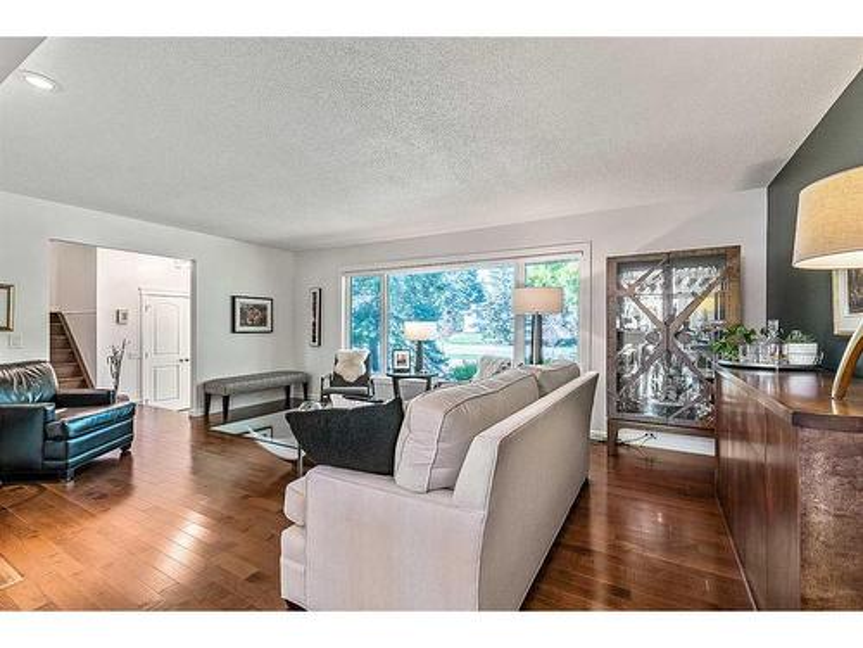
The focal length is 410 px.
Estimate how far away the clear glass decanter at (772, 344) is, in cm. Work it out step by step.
Edges: (774, 319), (776, 369)
Real size ≈ 27.5 cm
Apparent size = √((776 − 774)² + (369 − 319)²) = 50 px
Distance from the camera = focal length × real size ÷ apparent size = 410 × 27.5 ÷ 50 = 225.5 cm
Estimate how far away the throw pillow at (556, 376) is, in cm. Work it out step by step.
Edges: (537, 383), (578, 364)
Real size ≈ 27.5 cm
Apparent size = √((578 − 537)² + (383 − 364)²) = 45 px
Distance from the camera = focal length × real size ÷ apparent size = 410 × 27.5 ÷ 45 = 250.6 cm
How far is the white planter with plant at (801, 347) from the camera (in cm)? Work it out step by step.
Edges: (781, 350), (820, 350)
Real size ≈ 19.7 cm
Apparent size = 820 − 781 = 39 px
Distance from the camera = focal length × real size ÷ apparent size = 410 × 19.7 ÷ 39 = 207.1 cm
